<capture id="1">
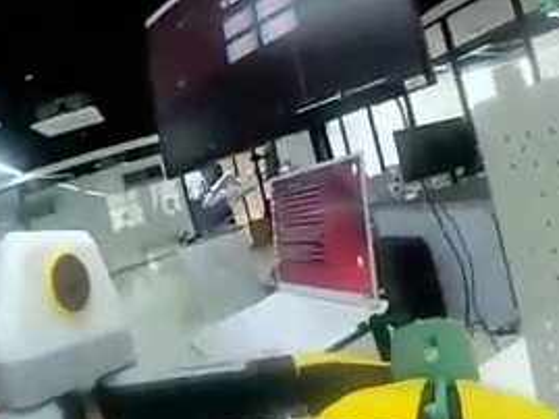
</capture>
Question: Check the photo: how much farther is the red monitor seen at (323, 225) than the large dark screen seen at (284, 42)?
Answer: 0.13 metres.

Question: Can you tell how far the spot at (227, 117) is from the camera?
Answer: 0.77 metres.

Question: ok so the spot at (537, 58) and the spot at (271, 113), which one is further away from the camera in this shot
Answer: The spot at (537, 58).

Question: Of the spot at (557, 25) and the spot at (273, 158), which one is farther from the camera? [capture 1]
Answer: The spot at (273, 158).

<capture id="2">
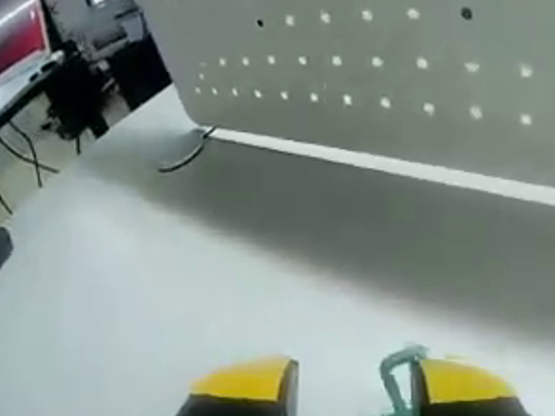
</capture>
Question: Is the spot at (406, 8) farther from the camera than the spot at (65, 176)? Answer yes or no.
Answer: No.

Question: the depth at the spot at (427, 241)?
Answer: 0.19 metres.

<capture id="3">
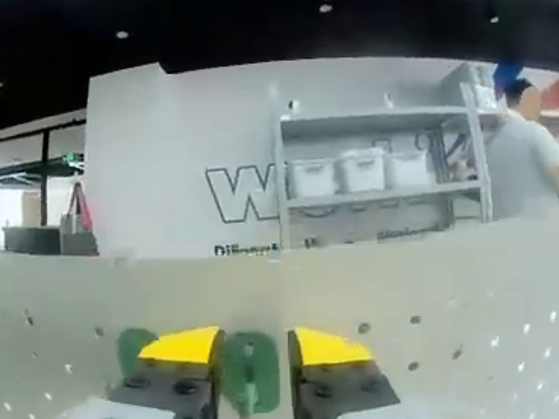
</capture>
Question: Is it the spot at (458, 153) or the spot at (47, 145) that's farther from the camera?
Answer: The spot at (47, 145).

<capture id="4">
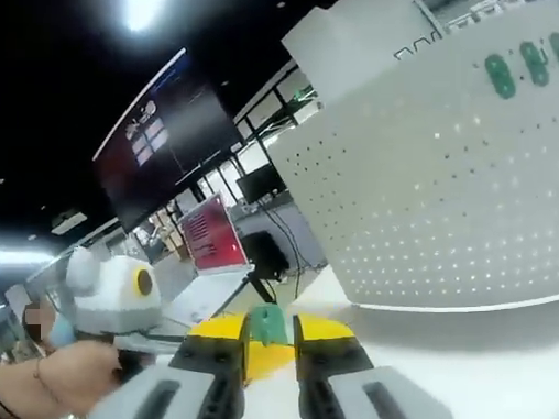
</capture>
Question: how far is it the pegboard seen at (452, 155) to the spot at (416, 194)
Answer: 0.07 metres.

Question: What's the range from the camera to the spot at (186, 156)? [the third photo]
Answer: 2.62 metres.

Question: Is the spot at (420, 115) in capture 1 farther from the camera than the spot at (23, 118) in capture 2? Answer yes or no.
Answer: Yes.

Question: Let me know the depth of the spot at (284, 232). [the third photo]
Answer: 2.11 metres.

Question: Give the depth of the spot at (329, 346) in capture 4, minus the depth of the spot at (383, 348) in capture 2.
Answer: -0.08 metres.

